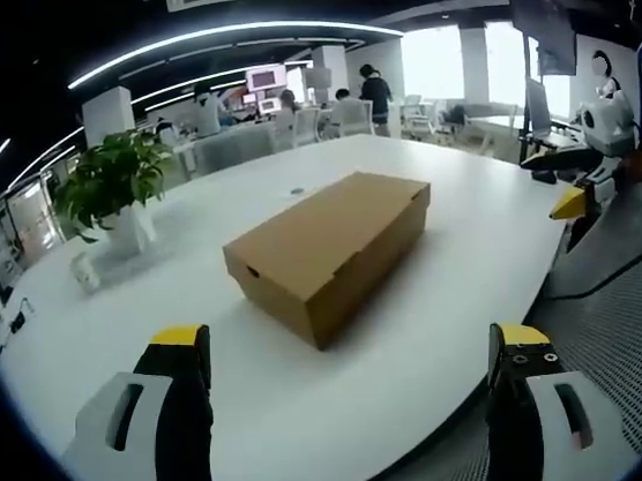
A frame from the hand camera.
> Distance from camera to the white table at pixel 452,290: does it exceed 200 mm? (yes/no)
yes
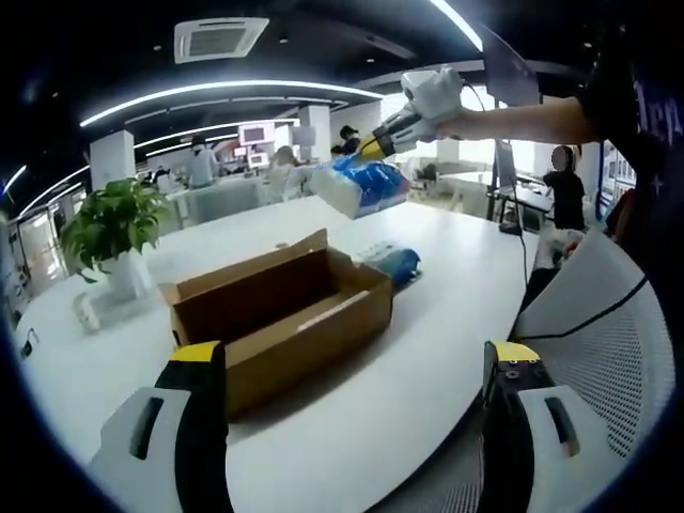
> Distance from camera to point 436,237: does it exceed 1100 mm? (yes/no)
no
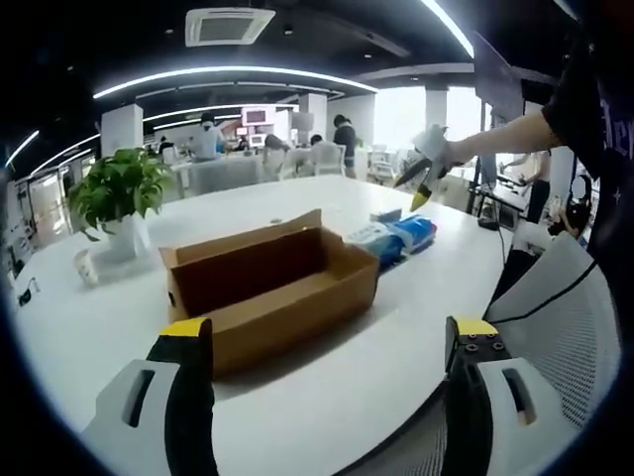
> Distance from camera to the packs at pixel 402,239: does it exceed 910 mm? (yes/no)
no
